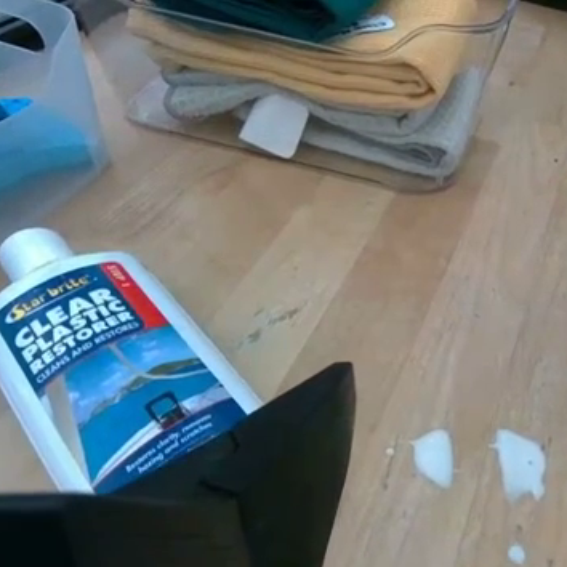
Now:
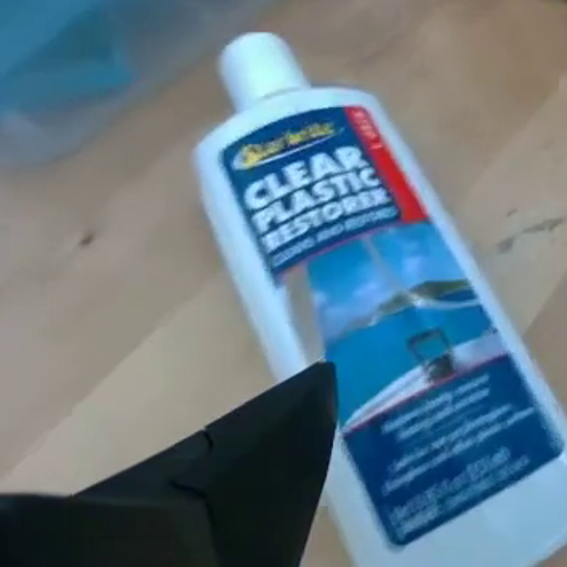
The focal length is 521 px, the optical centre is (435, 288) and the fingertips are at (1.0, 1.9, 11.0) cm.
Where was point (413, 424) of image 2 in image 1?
[150, 459]
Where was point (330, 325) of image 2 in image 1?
[82, 411]
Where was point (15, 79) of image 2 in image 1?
out of view
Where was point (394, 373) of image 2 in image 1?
[134, 430]
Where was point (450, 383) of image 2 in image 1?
[178, 426]
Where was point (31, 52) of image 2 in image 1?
out of view
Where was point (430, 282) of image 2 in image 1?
[164, 364]
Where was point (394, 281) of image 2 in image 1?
[135, 369]
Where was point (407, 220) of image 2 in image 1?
[148, 327]
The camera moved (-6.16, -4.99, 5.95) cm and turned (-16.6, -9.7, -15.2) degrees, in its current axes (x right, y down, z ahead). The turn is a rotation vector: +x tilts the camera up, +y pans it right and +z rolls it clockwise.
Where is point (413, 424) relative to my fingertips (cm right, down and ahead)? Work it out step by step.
Same point in image 1: (150, 459)
Lens distortion: small
Corrected for the turn = (150, 459) rotated by (16.6, 9.7, 15.2) degrees = (250, 237)
Disparity in y = 237 − 424 = -187 px
Pixels from centre = 237 − 288 = -51 px
Depth = (focal length × move down − pixels from centre × move ahead) / disparity = (521 × (-4.99) − (-51) × 5.95) / (-187) = (-2599.79 − (-303.45)) / (-187) = -2296.34 / (-187) = 12.3 cm
Right of the camera = (x − centre x) × depth / focal length = (413 − 435) × 12.3 / 521 = -0.5 cm
Down from the camera = (y − centre y) × depth / focal length = (424 − 288) × 12.3 / 521 = 3.2 cm
Offset = (right, down, depth) − fingertips = (-0.5, 3.2, 12.3) − (1.0, 1.9, 11.0) = (-1.5, 1.3, 1.3) cm
Is that point where the fingertips would close? maybe
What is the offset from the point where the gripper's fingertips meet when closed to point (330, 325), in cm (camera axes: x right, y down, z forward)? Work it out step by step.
Same point in image 1: (82, 411)
Lens distortion: small
Corrected for the turn = (82, 411) rotated by (16.6, 9.7, 15.2) degrees = (200, 179)
Disparity in y = 179 − 325 = -146 px
Pixels from centre = 179 − 288 = -109 px
Depth = (focal length × move down − pixels from centre × move ahead) / disparity = (521 × (-4.99) − (-109) × 5.95) / (-146) = (-2599.79 − (-648.55)) / (-146) = -1951.24 / (-146) = 13.4 cm
Right of the camera = (x − centre x) × depth / focal length = (330 − 435) × 13.4 / 521 = -2.7 cm
Down from the camera = (y − centre y) × depth / focal length = (325 − 288) × 13.4 / 521 = 1.0 cm
Offset = (right, down, depth) − fingertips = (-2.7, 1.0, 13.4) − (1.0, 1.9, 11.0) = (-3.7, -0.9, 2.4) cm
Is that point where the fingertips would close? no
